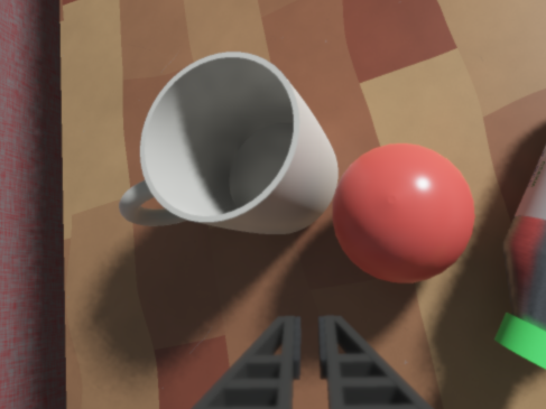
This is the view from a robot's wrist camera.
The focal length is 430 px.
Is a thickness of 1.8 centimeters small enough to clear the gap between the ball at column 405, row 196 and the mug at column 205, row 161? no
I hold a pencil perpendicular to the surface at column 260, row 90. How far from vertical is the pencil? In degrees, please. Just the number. 88
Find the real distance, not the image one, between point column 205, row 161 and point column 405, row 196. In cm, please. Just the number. 12.7
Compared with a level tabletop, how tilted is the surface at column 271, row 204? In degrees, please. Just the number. 89
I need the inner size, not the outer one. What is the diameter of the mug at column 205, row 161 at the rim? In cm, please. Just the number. 7.5
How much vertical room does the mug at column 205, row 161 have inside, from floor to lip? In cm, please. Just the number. 7.8
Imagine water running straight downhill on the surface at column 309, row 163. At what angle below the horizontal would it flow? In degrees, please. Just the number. 89
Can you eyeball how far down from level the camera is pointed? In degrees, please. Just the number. 65
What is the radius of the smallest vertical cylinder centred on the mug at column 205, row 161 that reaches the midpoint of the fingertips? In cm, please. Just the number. 9.9
